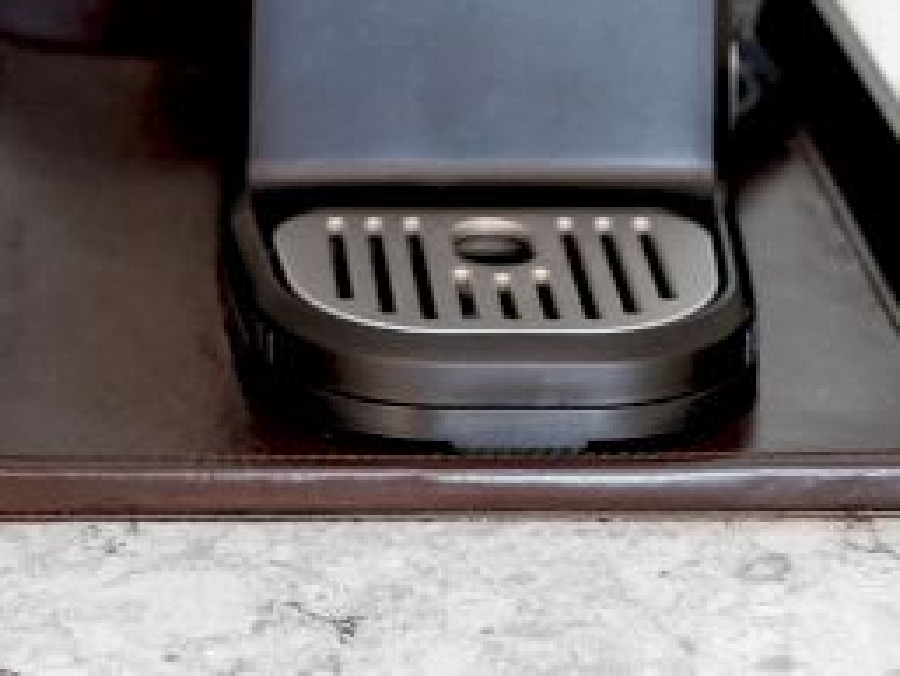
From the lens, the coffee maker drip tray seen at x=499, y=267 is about 1068 mm away.
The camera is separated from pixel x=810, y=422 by 1037 mm.
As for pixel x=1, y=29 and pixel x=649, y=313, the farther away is pixel x=1, y=29.
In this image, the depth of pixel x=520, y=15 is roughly 1114 mm.
